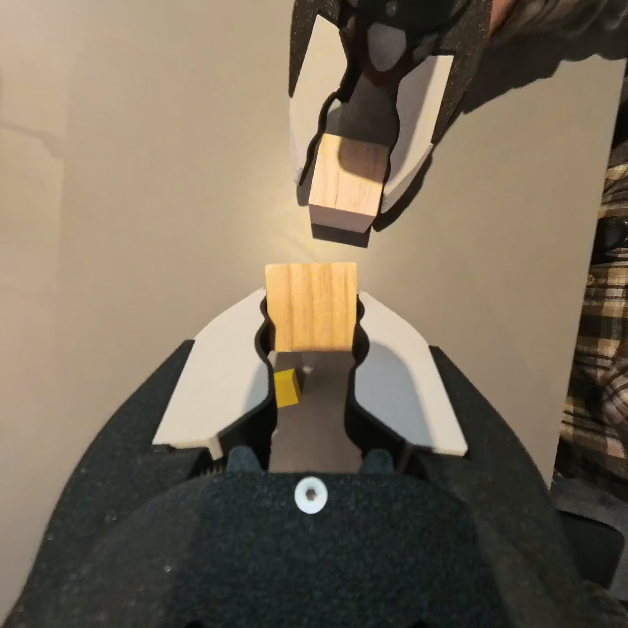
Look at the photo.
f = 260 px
Is the wooden cube located at (312, 305) nearer the camera than the grey table located at (136, 203), or is it the reverse? Reply in plain English.
=> Of the wooden cube located at (312, 305) and the grey table located at (136, 203), the shallower in depth is the wooden cube.
Please report the distance between the lens and pixel (335, 413). Reply in plain English.
=> Pixel (335, 413) is at a depth of 25.0 cm.
Tell me if pixel (565, 11) is nearer to the camera than 9.3 cm.
=> No.
What's the z-distance of pixel (392, 117) from the camera? Reply in plain English.
=> The camera is separated from pixel (392, 117) by 23.7 cm.
Is the camera more than 10 cm away from pixel (334, 194)?
=> Yes.
